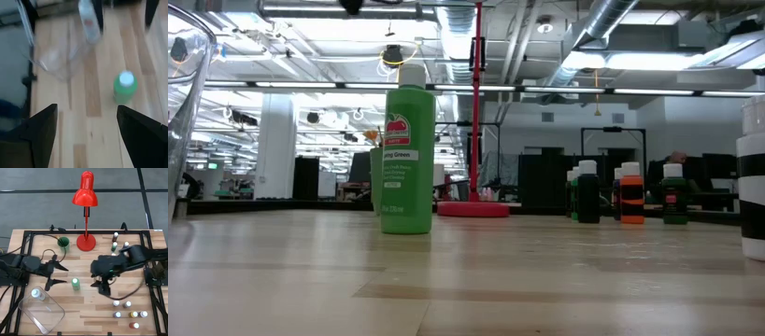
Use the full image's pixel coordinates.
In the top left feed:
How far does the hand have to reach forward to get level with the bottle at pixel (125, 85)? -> 0.188 metres
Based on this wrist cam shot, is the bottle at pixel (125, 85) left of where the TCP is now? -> no
